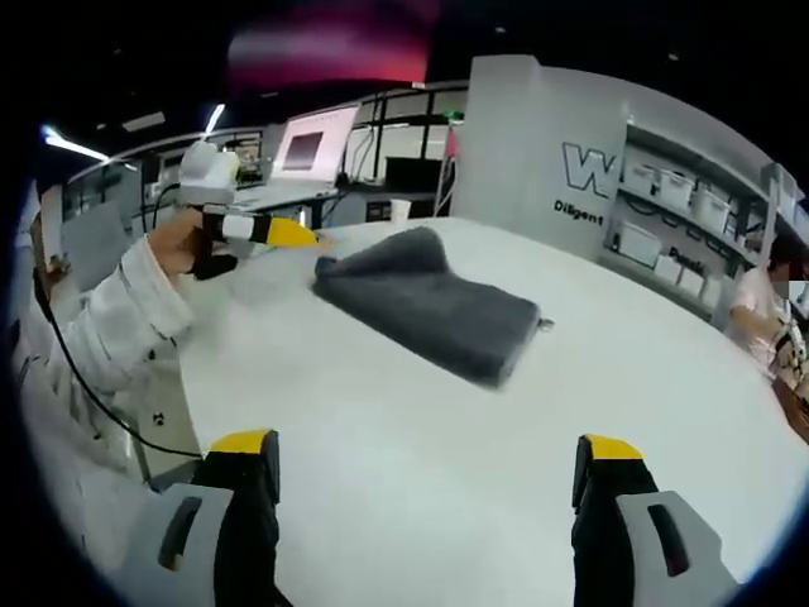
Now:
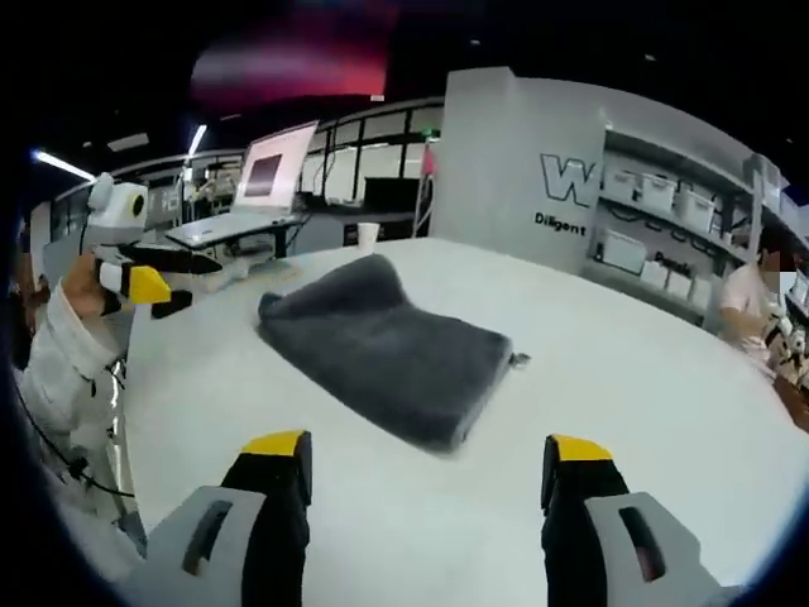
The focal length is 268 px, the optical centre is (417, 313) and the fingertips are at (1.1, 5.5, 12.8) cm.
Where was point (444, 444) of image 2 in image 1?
[492, 378]
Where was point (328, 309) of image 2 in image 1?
[380, 271]
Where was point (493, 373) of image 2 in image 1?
[527, 330]
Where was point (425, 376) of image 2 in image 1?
[473, 327]
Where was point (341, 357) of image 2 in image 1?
[400, 311]
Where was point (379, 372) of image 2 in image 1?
[437, 321]
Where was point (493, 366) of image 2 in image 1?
[527, 324]
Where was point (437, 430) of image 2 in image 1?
[486, 368]
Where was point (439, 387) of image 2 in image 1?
[486, 336]
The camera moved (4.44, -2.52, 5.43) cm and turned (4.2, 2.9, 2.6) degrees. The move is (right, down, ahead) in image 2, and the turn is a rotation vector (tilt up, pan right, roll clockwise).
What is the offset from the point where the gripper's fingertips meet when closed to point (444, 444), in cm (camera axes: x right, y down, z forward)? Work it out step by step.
Match in image 1: (492, 378)
Lens distortion: too large to triangulate
Depth ≈ 21.3 cm
Right of the camera ≈ 2.4 cm
Down from the camera ≈ 11.4 cm
Offset = (right, down, depth) - fingertips = (2.4, 11.4, 21.3) - (1.1, 5.5, 12.8) = (1.3, 5.9, 8.5) cm
Between the fingers? no
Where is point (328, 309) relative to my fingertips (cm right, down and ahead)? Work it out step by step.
Match in image 1: (380, 271)
Lens distortion: too large to triangulate
Depth ≈ 33.9 cm
Right of the camera ≈ -11.7 cm
Down from the camera ≈ -0.6 cm
Offset = (right, down, depth) - fingertips = (-11.7, -0.6, 33.9) - (1.1, 5.5, 12.8) = (-12.8, -6.1, 21.1) cm
Between the fingers? no
